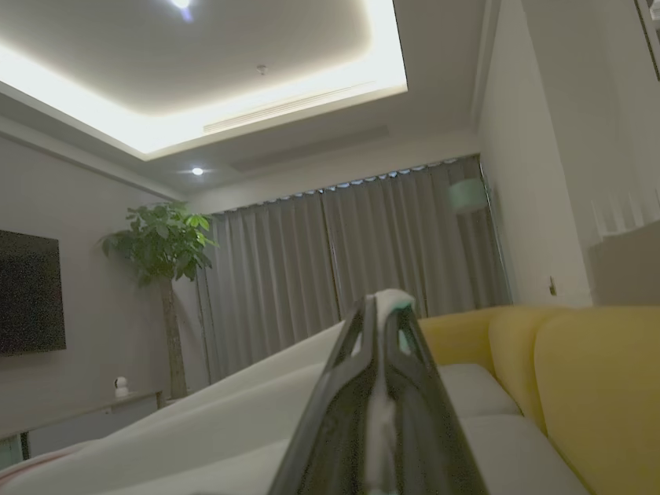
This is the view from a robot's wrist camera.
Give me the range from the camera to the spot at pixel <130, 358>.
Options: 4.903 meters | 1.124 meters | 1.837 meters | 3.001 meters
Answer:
3.001 meters
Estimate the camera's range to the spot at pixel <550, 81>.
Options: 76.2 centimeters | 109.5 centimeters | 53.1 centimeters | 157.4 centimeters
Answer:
157.4 centimeters
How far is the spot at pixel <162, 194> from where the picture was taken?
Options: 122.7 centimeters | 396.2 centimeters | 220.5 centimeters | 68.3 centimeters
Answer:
396.2 centimeters
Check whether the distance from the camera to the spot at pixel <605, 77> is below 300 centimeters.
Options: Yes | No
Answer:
Yes
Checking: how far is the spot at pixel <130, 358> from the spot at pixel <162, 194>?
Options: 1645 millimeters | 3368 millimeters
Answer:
1645 millimeters
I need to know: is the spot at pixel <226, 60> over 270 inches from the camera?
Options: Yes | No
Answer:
No
